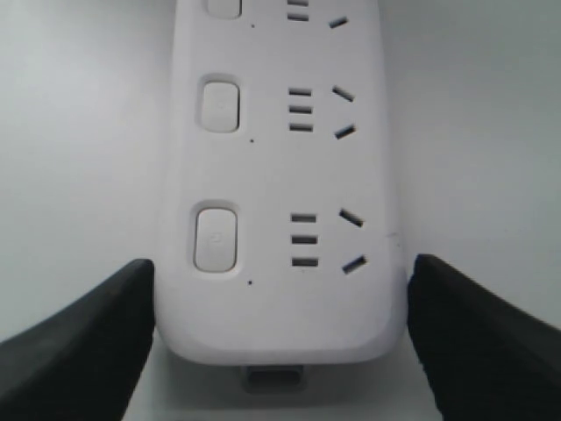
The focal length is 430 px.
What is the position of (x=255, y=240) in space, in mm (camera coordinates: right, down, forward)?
(-6, 14, 119)

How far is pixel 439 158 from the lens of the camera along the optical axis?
0.171 m

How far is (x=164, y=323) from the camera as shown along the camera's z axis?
0.083m

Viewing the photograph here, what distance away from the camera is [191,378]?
13.1 cm

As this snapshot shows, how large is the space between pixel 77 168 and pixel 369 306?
0.347 feet

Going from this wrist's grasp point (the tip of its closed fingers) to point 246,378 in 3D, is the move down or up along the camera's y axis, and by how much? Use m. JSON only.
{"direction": "down", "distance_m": 0.024}

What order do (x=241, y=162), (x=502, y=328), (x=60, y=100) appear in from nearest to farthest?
(x=502, y=328)
(x=241, y=162)
(x=60, y=100)

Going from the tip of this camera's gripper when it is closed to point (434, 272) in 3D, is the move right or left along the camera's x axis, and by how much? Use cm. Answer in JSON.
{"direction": "right", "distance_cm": 3.7}

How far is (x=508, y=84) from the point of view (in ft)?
0.618

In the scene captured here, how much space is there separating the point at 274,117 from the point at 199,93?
2.4 centimetres

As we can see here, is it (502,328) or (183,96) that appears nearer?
(502,328)

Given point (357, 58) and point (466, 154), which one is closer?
point (357, 58)

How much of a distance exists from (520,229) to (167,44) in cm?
15.3

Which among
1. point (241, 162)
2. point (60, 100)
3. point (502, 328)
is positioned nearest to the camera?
point (502, 328)

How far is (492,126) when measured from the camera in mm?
180

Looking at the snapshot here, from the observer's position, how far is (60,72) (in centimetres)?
15.9

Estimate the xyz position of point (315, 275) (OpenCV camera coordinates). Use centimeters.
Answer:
(1.0, 2.3, 11.8)

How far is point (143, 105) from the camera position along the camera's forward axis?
16.0 centimetres

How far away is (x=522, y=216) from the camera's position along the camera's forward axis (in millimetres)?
168

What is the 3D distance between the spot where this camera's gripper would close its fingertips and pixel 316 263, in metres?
0.015

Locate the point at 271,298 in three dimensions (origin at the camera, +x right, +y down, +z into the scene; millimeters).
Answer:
(-2, 29, 115)

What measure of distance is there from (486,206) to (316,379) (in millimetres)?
92

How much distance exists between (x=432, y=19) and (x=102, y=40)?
0.140 meters

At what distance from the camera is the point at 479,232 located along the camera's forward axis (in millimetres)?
164

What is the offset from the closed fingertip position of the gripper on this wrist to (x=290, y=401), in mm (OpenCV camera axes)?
(2, 33, 15)

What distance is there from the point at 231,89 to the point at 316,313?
2.81 inches

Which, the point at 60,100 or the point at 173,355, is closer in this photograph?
the point at 173,355
